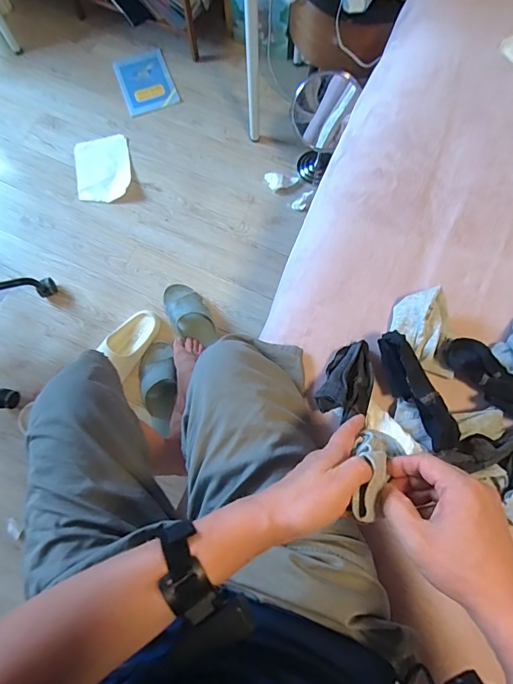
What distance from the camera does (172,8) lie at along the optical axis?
1.32 meters

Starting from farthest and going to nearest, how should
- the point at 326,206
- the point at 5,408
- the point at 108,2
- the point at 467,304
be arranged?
the point at 108,2 > the point at 5,408 > the point at 326,206 > the point at 467,304

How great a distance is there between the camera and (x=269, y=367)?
0.57 m

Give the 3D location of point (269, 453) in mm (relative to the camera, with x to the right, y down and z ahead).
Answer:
(15, 135, 500)

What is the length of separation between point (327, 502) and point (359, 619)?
0.624ft

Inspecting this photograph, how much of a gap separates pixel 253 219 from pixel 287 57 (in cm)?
61.8

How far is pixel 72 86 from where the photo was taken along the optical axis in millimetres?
1435

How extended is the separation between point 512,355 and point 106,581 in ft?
1.81

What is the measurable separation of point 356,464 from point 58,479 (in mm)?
383

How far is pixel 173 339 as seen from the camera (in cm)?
115.9

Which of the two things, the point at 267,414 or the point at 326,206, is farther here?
the point at 326,206

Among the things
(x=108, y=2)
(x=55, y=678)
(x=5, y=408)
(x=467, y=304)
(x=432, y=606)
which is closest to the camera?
(x=55, y=678)

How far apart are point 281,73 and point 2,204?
3.346ft

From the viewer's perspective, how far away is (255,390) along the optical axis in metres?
0.54

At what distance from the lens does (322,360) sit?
0.60 meters

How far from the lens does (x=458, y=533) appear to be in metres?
0.32

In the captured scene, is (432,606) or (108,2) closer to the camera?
(432,606)

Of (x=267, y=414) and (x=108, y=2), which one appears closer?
(x=267, y=414)

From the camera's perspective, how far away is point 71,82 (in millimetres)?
1439

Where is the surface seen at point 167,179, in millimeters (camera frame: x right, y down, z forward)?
(-289, -530, 1347)

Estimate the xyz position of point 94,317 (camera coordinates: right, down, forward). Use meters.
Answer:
(-0.485, -0.074, 1.235)

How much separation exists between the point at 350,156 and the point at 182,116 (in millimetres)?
913

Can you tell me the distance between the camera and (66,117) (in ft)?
4.62
